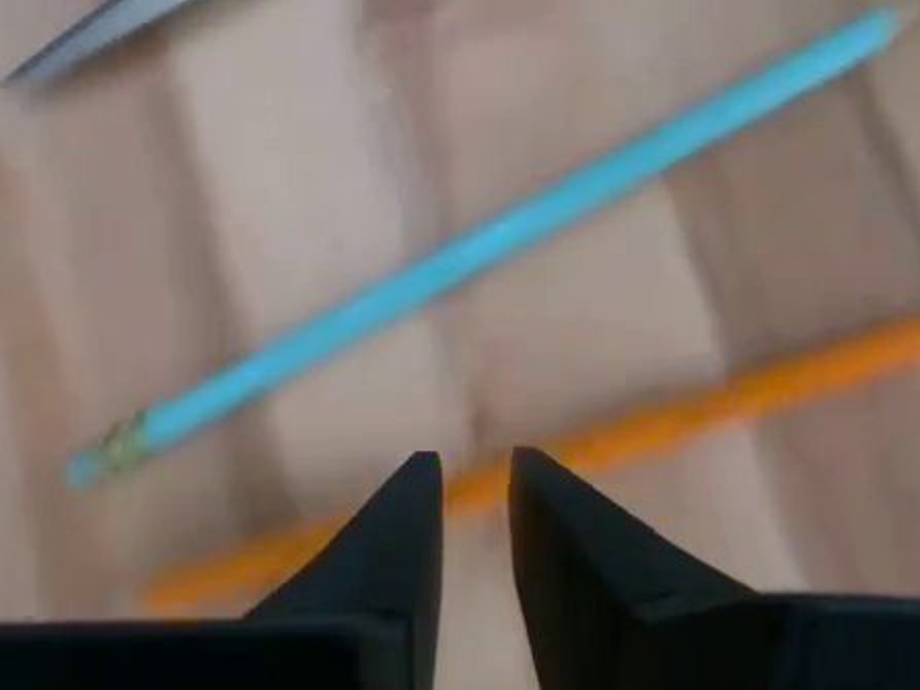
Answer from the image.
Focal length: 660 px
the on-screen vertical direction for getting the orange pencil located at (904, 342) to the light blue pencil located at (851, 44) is up
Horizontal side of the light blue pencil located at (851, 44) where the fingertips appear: left
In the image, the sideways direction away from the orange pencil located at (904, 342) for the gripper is left.
